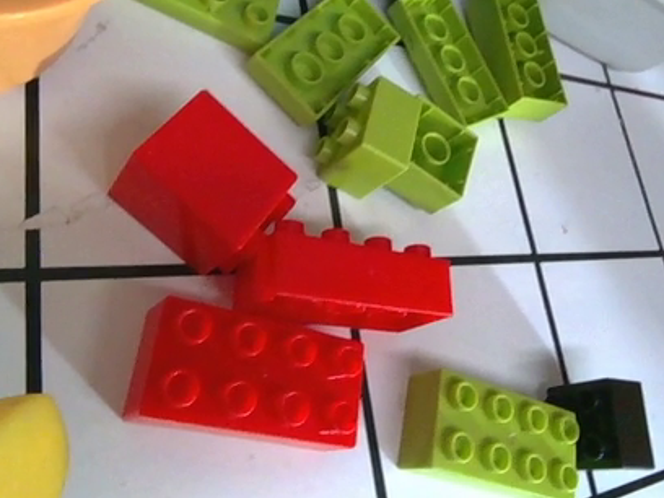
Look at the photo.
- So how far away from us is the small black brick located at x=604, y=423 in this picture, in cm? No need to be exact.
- 23 cm
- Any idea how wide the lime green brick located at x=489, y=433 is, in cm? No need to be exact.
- 3 cm
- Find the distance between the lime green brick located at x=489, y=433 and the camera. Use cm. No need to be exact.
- 21 cm
